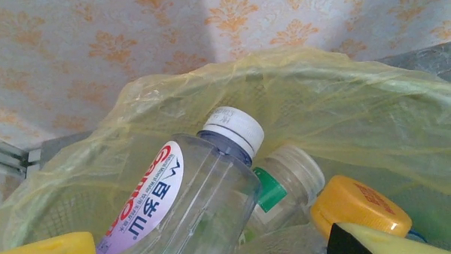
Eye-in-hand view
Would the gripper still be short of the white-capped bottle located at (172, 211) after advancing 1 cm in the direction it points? Yes.
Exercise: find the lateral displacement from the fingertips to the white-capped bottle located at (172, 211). Left by 0.6 in.
